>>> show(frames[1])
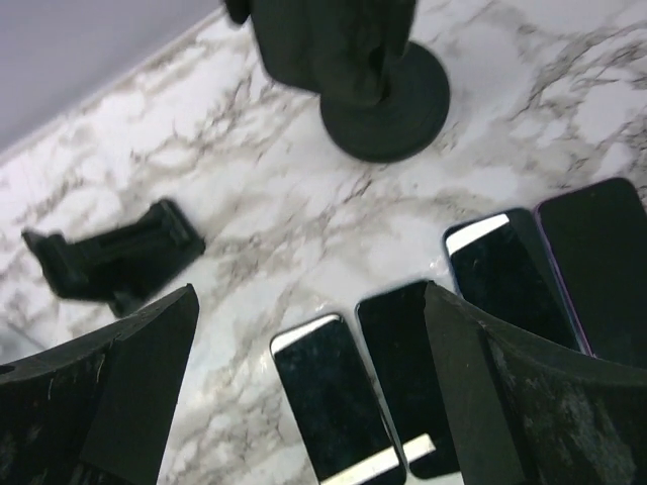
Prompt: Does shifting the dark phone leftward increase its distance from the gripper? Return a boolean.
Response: false

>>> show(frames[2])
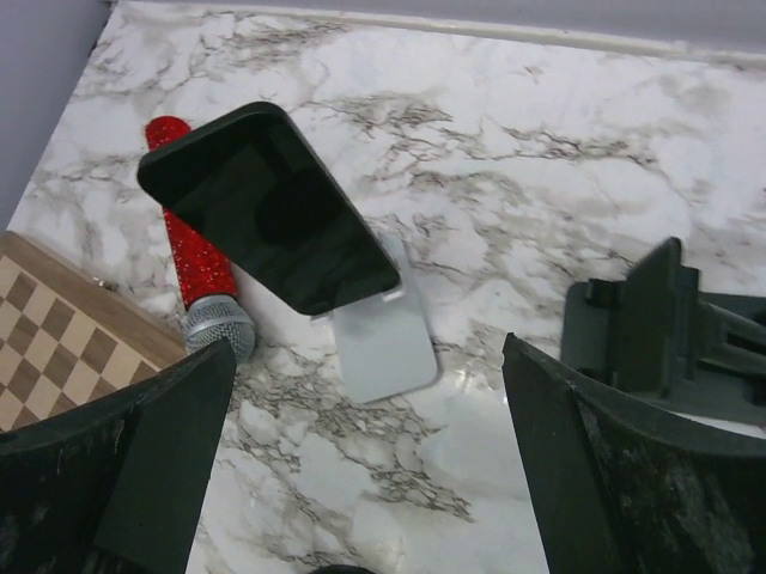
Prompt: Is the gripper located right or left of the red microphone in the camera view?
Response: right

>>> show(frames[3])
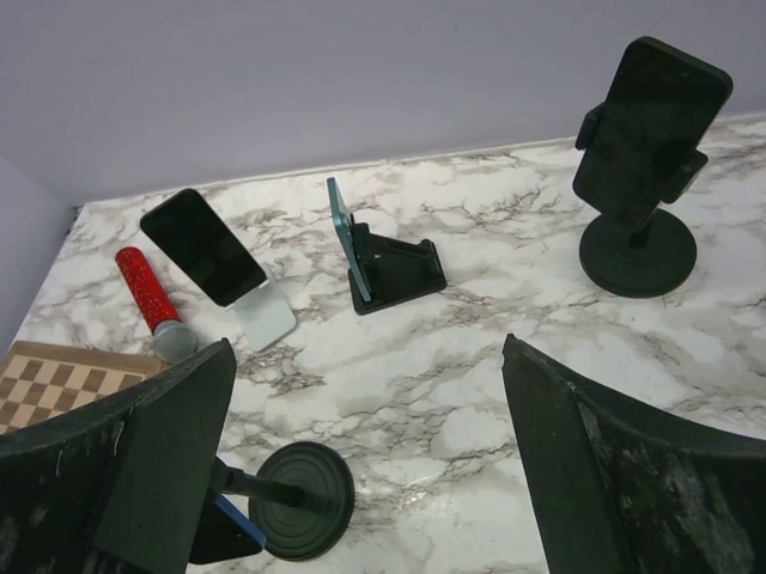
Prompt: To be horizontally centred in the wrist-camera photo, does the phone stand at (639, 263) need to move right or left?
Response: left

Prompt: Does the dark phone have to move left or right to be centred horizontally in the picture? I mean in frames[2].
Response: right

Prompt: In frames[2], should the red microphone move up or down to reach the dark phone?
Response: up

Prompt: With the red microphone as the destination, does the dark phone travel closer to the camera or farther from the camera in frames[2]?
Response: farther

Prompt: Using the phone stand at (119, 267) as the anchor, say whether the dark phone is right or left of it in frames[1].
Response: right

